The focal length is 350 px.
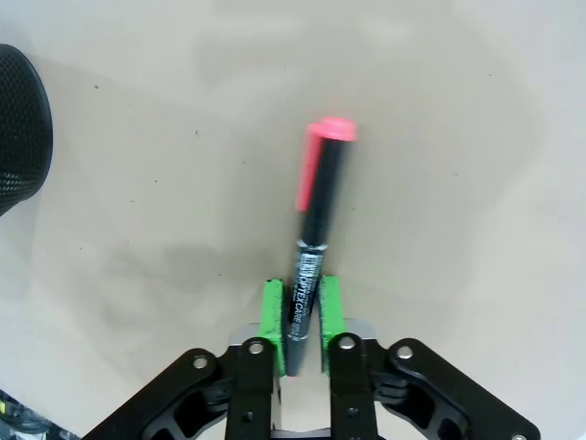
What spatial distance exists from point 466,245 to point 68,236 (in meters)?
0.183

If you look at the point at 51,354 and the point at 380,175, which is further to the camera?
the point at 51,354

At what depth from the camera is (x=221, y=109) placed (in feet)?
0.376

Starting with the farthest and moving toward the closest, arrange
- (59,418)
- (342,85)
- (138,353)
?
(59,418) → (138,353) → (342,85)

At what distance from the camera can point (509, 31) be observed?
0.092 metres

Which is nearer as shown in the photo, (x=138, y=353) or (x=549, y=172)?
(x=549, y=172)

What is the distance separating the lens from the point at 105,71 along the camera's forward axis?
0.108 metres

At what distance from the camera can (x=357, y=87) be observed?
108mm

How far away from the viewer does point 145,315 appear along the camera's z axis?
0.546 feet

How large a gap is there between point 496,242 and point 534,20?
0.093 meters

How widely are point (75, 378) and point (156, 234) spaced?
0.573 ft

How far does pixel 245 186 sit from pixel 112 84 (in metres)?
0.065

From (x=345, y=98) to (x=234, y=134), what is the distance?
0.040 meters

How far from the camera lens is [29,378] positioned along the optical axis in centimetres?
22.9

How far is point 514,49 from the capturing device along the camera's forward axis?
0.095 metres

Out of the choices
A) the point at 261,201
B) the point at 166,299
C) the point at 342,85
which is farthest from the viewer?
the point at 166,299

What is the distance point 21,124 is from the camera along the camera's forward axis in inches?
4.01

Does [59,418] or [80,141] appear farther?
[59,418]

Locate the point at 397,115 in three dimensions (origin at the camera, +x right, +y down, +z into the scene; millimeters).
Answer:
(35, -36, 112)

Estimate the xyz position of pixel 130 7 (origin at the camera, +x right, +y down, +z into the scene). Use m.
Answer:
(-0.057, -0.075, 0.097)

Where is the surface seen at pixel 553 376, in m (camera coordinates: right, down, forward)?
(0.190, 0.114, 0.184)

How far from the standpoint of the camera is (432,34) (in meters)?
0.097

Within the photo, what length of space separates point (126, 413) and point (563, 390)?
30.3 cm
